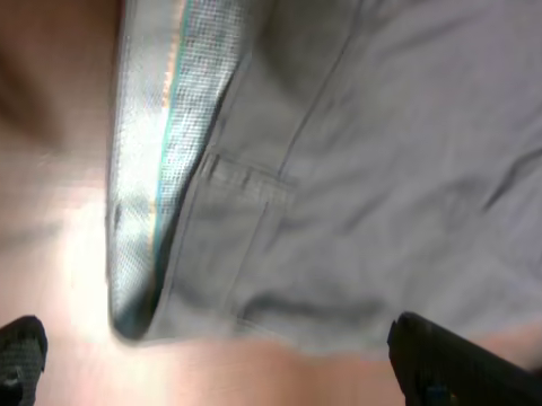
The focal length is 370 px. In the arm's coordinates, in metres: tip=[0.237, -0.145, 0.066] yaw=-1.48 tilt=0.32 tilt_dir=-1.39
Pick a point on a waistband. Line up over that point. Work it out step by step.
Waistband: at (154, 169)
Going straight down, the gripper lands at: (160, 210)
Offset right in the image ≈ -0.001 m
Offset up in the image ≈ 0.020 m
Image right, in the arm's axes = (cos(yaw), sin(yaw)) = (cos(-1.48), sin(-1.48)) = (0.091, -0.996)
Image up, in the arm's axes = (-sin(yaw), cos(yaw)) = (0.996, 0.091)
Move = offset right × image right + offset up × image up = -0.001 × (0.091, -0.996) + 0.020 × (0.996, 0.091) = (0.020, 0.003) m
Target = tip + move = (0.237, -0.145) + (0.020, 0.003) = (0.257, -0.142) m
Distance to move = √(0.020² + 0.003²) = 0.02022 m
Lined up to begin with (within 0.02 m)? 0.02022 ≥ 0.02, so no
